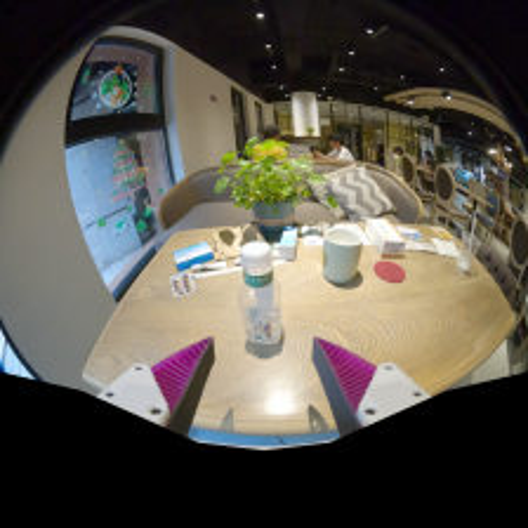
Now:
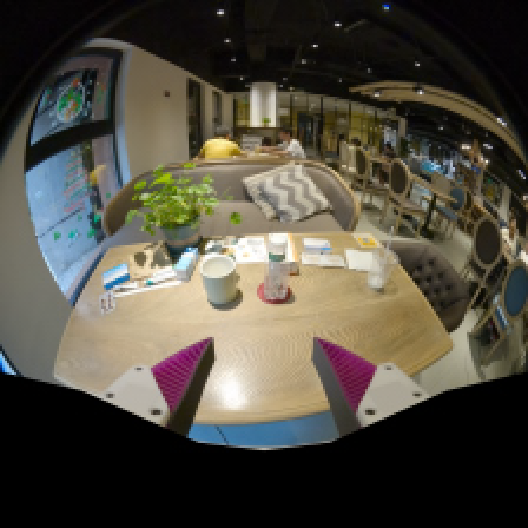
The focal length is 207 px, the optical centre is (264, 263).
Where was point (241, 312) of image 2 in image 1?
[367, 290]
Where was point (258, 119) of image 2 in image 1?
[301, 128]
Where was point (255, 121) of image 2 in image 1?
[299, 130]
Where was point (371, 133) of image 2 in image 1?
[408, 142]
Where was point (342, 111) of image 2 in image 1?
[380, 121]
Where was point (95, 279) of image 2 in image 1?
[160, 260]
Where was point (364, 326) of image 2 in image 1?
[467, 301]
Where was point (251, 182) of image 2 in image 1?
[317, 182]
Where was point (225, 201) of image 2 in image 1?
hidden
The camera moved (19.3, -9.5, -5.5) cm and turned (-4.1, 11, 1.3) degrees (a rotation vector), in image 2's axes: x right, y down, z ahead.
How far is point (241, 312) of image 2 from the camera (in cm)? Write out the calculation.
In image 1: (367, 290)
Lens distortion: too large to triangulate
Depth ≈ 48.8 cm
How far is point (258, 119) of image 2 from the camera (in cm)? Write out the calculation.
In image 1: (301, 128)
Lens distortion: too large to triangulate
Depth ≈ 413.0 cm
